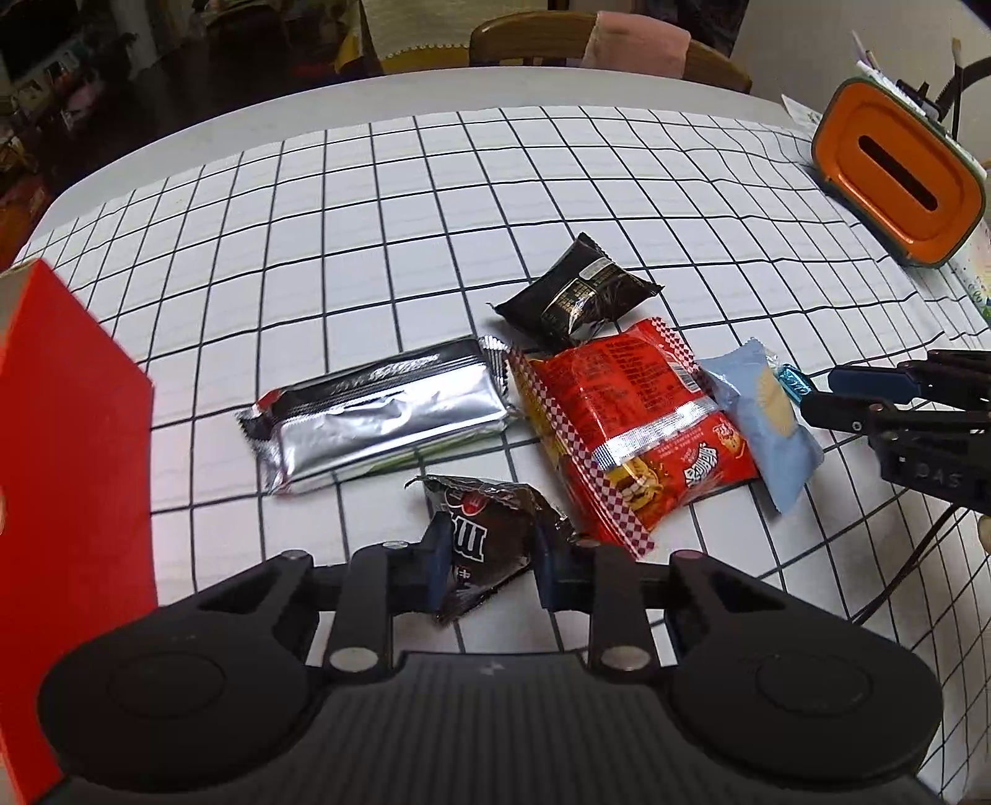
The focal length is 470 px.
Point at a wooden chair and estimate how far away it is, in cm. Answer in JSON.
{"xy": [532, 37], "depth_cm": 50.1}
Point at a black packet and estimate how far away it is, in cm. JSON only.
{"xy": [575, 297], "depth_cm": 21.8}
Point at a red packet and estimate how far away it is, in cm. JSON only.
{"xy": [638, 422], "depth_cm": 18.1}
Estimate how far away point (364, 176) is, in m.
0.30
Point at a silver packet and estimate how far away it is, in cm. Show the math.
Position in the image: (384, 415)
Opposite edges: (361, 365), (391, 464)
Size in the image = √((391 - 361)² + (464 - 365)²) = 103 px
Actual size ≈ 4.6 cm
Distance from the camera = focal length × actual size / size in the image = 470 × 4.6 / 103 = 21.0 cm
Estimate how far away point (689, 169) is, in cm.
33.4
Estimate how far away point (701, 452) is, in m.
0.18
